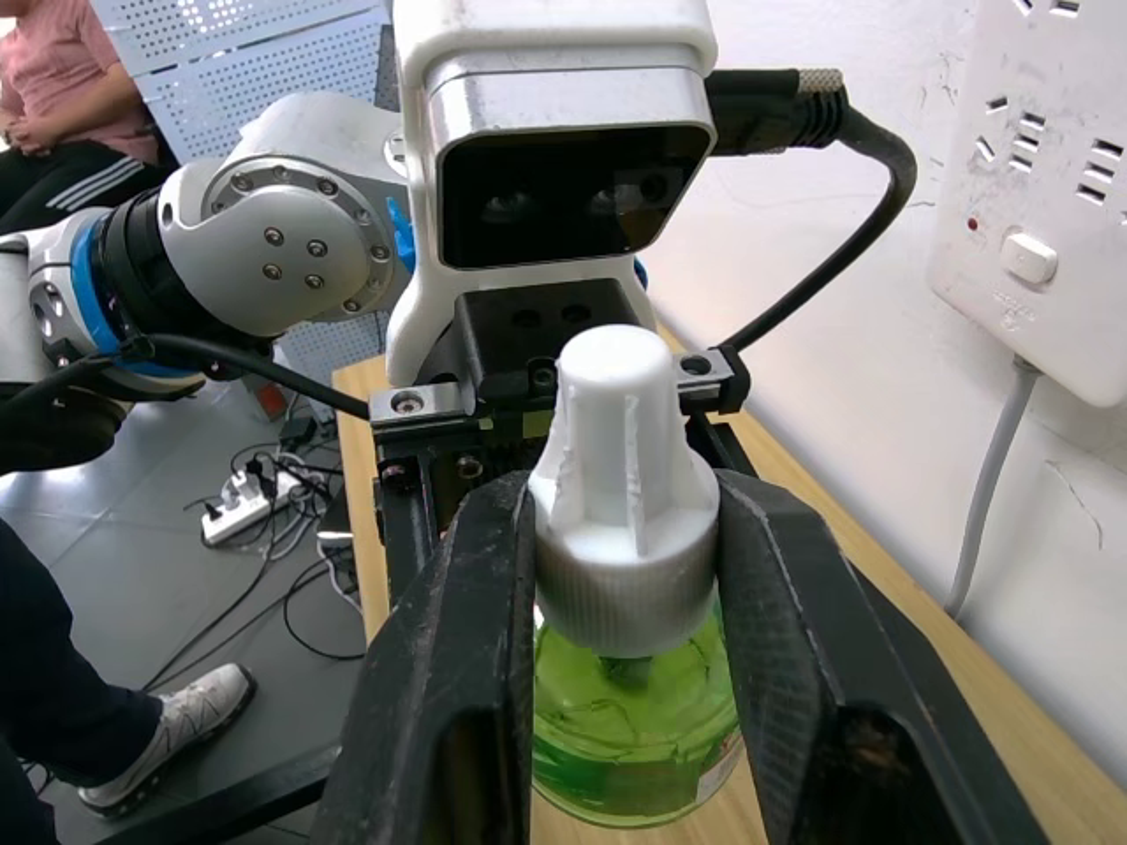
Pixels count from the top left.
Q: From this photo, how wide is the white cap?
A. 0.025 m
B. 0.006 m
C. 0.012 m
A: A
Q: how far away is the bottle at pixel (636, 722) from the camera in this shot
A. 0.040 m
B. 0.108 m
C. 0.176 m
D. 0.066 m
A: B
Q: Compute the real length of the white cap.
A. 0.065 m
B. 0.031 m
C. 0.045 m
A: C
